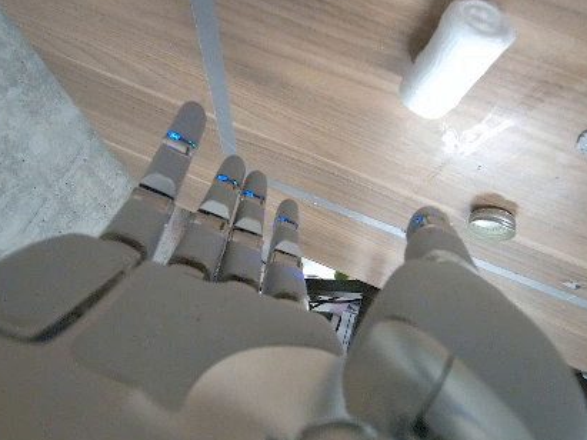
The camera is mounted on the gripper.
open gripper how much for the white bandage roll (metres)?
Approximately 0.030 metres.
Along the viewing direction, how far away is the white bandage roll (metres)?
Approximately 0.143 metres.
